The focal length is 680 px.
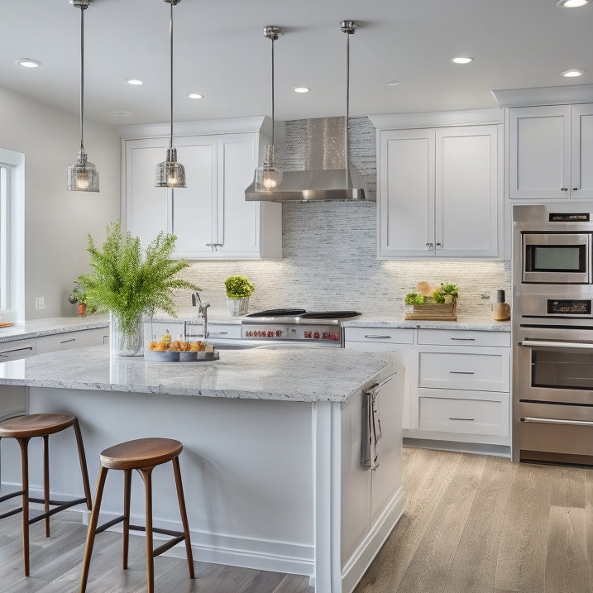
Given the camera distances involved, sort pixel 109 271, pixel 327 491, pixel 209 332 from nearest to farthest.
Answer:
pixel 327 491 → pixel 109 271 → pixel 209 332

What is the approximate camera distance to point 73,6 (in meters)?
3.26

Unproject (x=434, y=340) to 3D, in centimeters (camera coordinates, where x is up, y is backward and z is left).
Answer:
(-32, -495, -101)

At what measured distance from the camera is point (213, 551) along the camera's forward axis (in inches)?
118

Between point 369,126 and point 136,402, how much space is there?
3.49m

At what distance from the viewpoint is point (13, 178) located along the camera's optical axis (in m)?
4.98

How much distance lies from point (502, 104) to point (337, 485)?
3349mm

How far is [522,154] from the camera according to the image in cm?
482

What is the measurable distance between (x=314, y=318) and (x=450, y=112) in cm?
192

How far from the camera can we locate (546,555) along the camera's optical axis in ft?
10.2

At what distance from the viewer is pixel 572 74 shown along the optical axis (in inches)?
172

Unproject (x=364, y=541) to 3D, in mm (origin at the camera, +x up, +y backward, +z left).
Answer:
(-1075, -2954, -298)

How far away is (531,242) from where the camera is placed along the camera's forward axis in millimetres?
4618

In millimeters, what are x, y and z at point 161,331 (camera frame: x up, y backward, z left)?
(-289, -5613, 1121)

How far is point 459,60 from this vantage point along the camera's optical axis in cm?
410

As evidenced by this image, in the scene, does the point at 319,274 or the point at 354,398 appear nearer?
the point at 354,398

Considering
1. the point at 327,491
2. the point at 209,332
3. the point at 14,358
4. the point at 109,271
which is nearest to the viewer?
the point at 327,491

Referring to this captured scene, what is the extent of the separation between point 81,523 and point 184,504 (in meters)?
0.85

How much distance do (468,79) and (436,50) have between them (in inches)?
25.5

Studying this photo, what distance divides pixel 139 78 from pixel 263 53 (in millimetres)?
1010

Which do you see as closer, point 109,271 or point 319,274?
point 109,271

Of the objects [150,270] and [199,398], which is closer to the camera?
[199,398]

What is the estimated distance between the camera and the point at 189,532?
3001 millimetres
